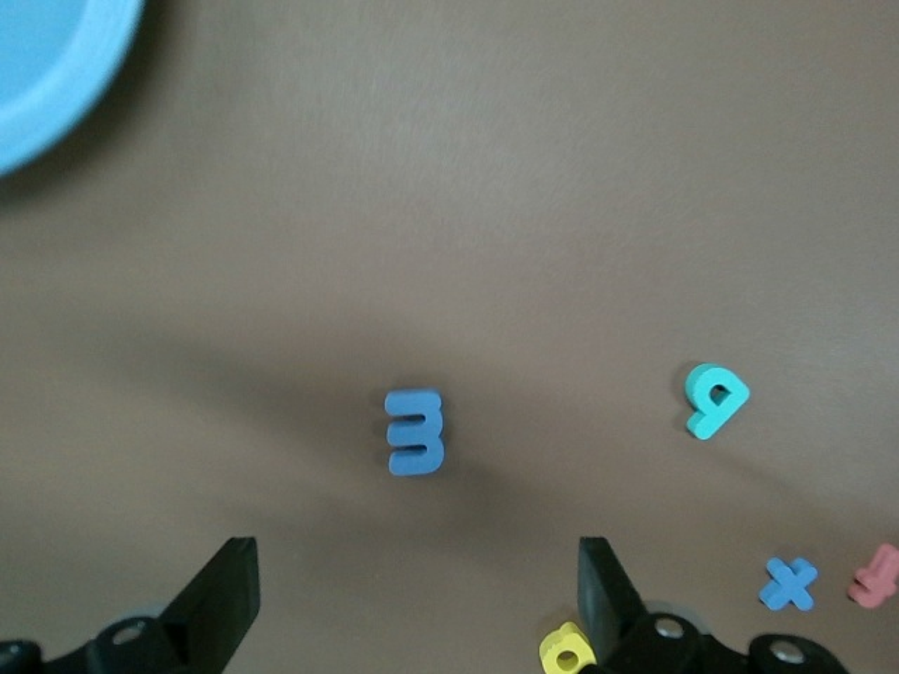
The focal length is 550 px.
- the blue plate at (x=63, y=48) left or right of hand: left
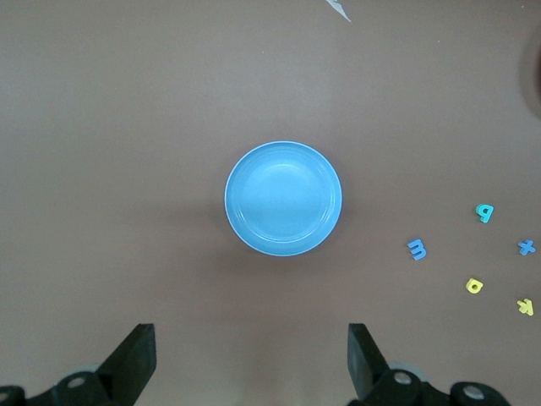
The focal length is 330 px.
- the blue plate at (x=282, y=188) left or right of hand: right
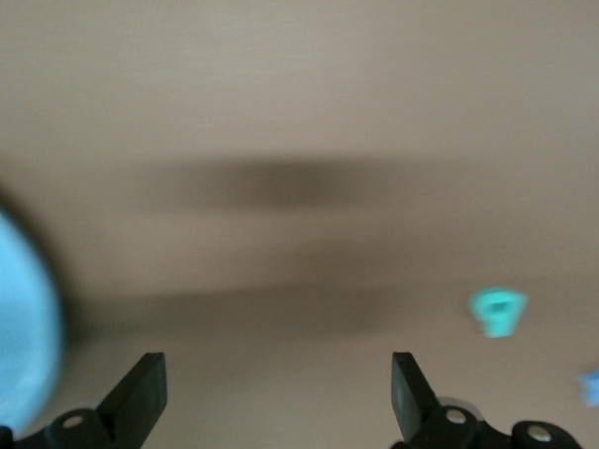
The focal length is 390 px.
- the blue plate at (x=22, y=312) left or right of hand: left
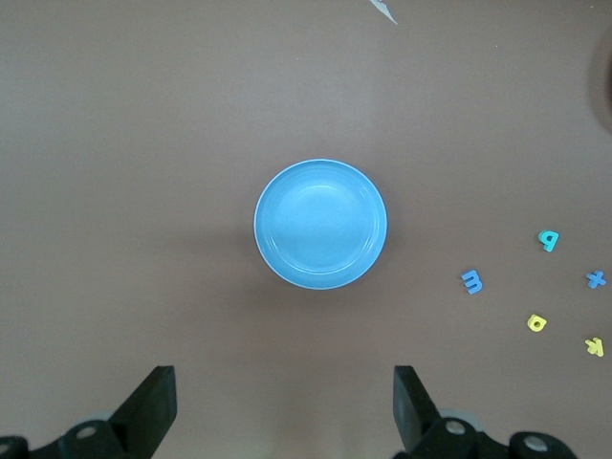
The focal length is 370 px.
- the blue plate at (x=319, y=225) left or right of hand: right
